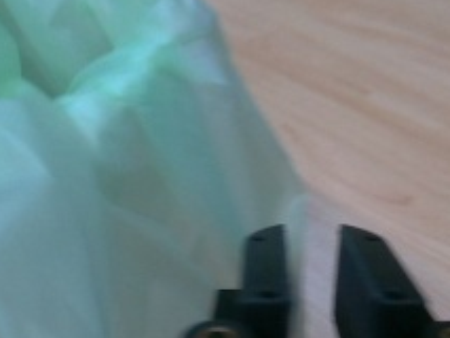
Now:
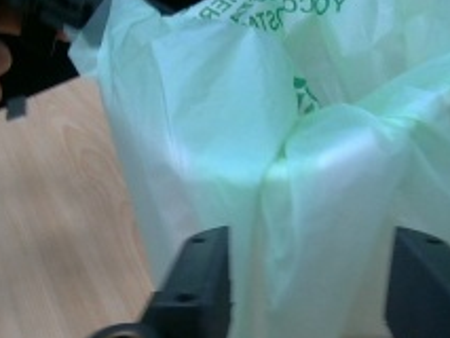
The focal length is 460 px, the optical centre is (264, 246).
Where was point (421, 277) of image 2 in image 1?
on the gripper
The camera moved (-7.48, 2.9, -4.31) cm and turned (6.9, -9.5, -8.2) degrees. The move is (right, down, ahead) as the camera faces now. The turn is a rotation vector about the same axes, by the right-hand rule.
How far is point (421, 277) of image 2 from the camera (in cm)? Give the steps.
Match in image 1: it moves with the camera, so can't triangulate
Estimated depth ≈ 8.9 cm
